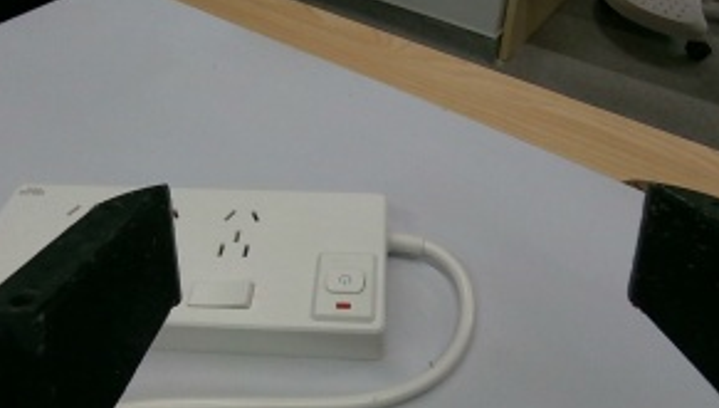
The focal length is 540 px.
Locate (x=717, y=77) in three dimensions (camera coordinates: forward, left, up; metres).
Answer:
(1.439, -0.975, 0.343)

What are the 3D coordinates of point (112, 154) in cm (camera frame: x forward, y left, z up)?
(36.2, 16.8, 3.4)

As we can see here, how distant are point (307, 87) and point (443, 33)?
1.230 m

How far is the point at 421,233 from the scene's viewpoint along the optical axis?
31.0cm

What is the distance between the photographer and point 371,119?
38.1 centimetres

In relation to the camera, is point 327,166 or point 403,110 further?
point 403,110

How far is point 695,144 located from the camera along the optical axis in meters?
0.389

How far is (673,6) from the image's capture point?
1.534 metres

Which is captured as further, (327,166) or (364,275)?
(327,166)

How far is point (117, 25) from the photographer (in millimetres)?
484

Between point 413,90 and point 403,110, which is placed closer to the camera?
point 403,110

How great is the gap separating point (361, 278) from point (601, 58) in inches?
59.33

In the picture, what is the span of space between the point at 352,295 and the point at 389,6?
1.480m

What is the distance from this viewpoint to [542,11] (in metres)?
1.582

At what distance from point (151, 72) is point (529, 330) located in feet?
1.129

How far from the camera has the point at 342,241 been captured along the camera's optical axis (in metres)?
0.276

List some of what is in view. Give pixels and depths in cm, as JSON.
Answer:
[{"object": "strip", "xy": [193, 260], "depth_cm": 26.9}]

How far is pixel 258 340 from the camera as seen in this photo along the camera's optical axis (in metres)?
0.251
